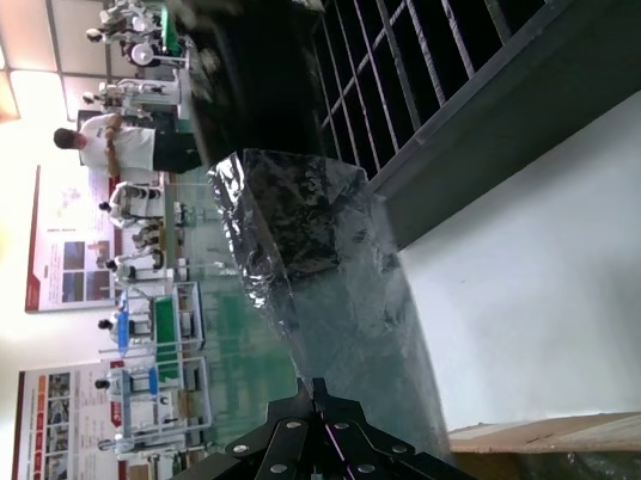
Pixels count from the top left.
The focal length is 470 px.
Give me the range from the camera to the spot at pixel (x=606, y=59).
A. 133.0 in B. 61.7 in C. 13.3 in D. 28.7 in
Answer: C.
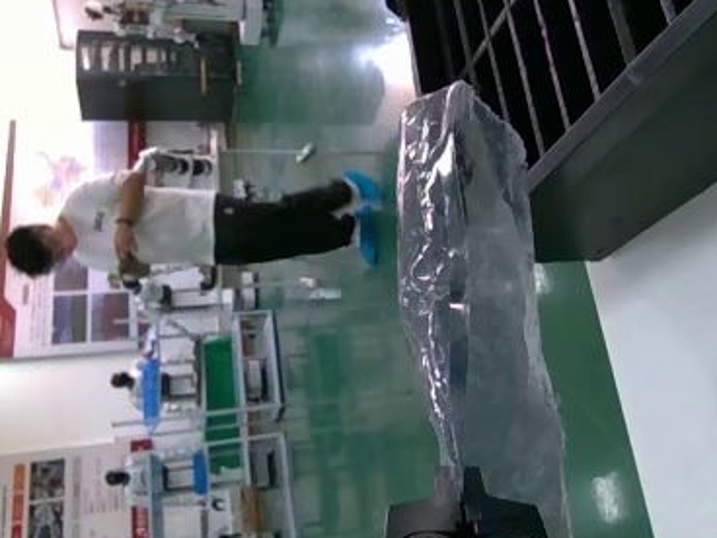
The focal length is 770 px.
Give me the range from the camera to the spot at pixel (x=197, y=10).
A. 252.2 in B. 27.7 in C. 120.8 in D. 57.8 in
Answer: A.
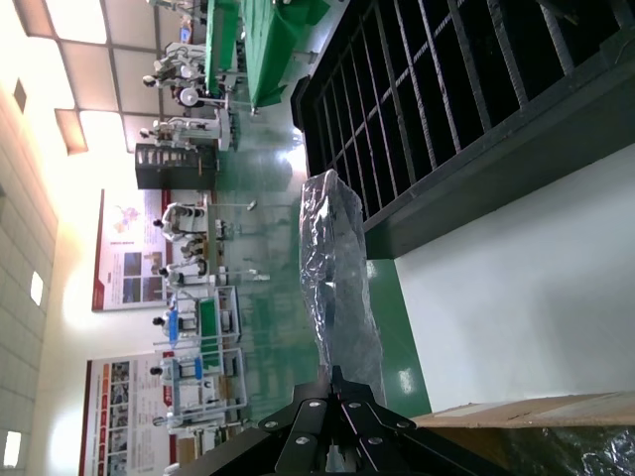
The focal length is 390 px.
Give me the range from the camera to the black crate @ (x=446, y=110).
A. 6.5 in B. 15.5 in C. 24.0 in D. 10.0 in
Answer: B.
